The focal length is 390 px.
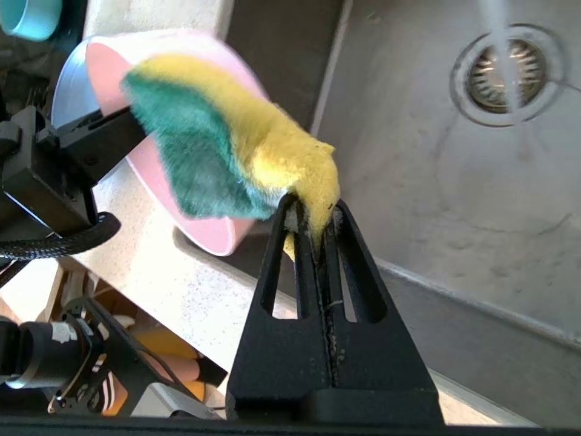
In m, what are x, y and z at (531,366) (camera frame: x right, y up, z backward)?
(0.212, -0.131, -0.348)

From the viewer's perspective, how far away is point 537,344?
0.398 meters

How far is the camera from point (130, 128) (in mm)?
220

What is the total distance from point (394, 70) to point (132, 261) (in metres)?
0.425

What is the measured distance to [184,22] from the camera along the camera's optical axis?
42.9cm

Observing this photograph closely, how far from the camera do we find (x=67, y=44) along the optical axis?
1.913 ft

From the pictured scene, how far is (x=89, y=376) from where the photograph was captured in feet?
1.765

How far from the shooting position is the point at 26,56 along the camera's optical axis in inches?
26.70

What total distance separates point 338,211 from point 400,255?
410mm

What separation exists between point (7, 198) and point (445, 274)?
1.467 ft

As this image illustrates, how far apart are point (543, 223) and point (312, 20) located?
38.5cm

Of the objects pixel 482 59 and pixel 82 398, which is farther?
pixel 82 398

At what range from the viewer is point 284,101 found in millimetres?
543

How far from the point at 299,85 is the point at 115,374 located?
47.8 centimetres

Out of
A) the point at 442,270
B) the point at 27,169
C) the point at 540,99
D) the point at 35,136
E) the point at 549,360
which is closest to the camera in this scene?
the point at 27,169

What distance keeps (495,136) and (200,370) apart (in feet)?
4.479

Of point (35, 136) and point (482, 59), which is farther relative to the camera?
point (482, 59)

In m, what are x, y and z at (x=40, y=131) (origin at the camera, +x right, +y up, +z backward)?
(-0.145, 0.050, -0.218)

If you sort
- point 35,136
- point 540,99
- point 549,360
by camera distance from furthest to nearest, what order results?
point 540,99
point 549,360
point 35,136

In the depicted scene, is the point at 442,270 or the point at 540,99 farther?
the point at 442,270

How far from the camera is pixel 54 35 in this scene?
1.918 ft

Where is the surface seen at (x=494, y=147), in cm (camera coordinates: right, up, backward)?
(23.4, 8.1, -45.5)

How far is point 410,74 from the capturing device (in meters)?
0.511
